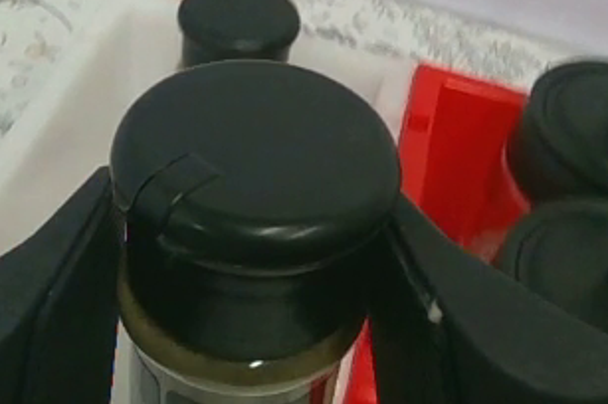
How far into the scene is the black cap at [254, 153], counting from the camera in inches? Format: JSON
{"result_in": 4.7}
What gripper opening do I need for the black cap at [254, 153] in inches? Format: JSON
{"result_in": 1.4}
